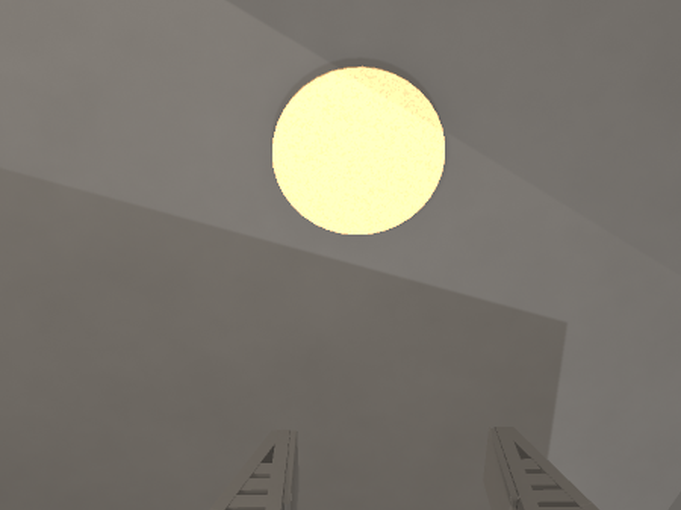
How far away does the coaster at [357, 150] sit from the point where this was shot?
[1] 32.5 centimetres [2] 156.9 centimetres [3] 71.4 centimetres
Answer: 1
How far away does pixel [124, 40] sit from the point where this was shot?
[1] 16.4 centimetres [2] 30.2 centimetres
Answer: 2
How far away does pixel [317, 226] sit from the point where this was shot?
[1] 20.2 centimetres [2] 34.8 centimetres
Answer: 2
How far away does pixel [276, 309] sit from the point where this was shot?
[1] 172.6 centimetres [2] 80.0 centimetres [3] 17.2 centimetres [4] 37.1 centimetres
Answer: 4
